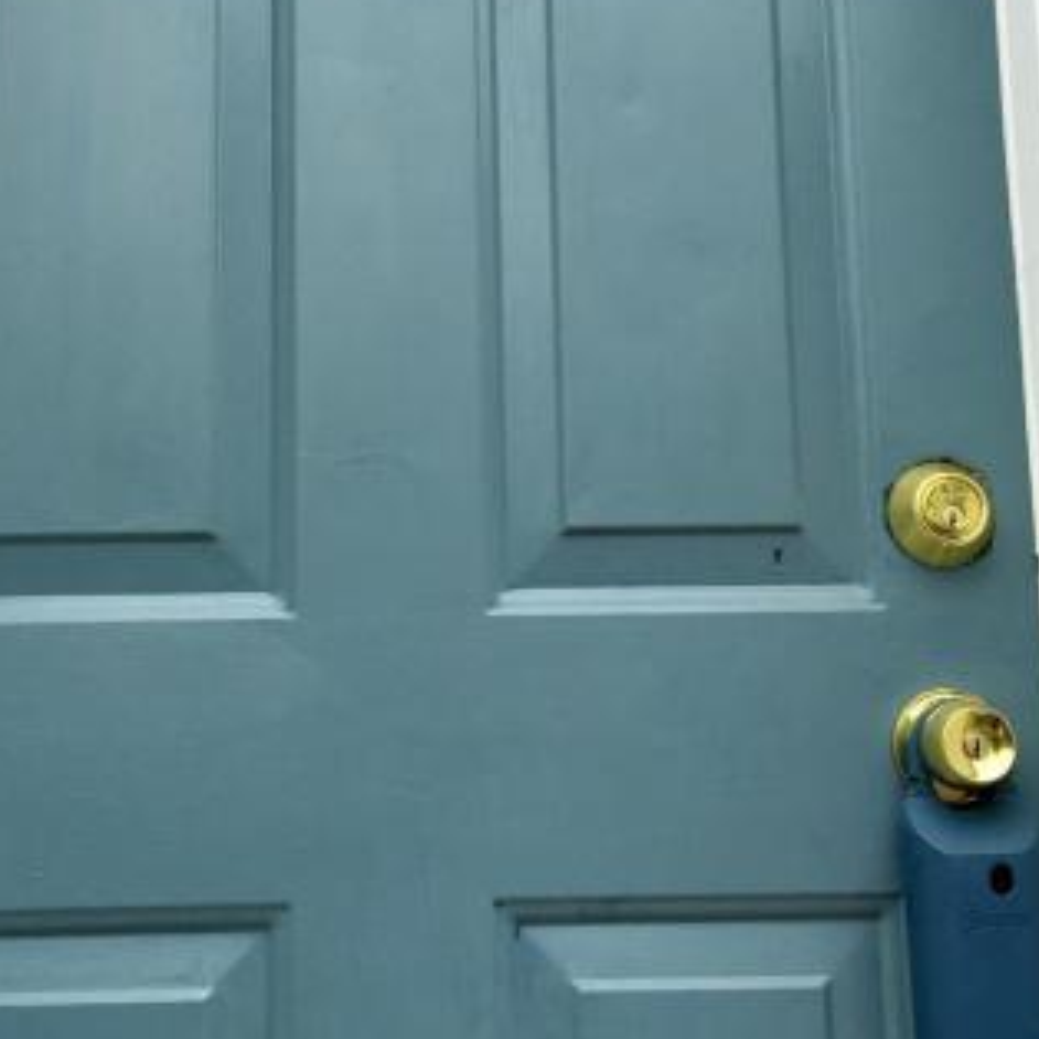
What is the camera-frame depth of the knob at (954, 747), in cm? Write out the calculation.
Opposite edges: (891, 746), (1018, 746)
True size parallel to the image plane: about 7.4 cm
Size in the image = 1018 - 891 = 127 px
Focal length: about 2130 px
Depth = focal length * true size / size in the image = 2130 * 7.4 / 127 = 124.1 cm
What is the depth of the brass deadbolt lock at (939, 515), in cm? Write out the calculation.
Opposite edges: (883, 513), (995, 513)
True size parallel to the image plane: about 6.8 cm
Size in the image = 995 - 883 = 112 px
Depth = focal length * true size / size in the image = 2130 * 6.8 / 112 = 129.3 cm
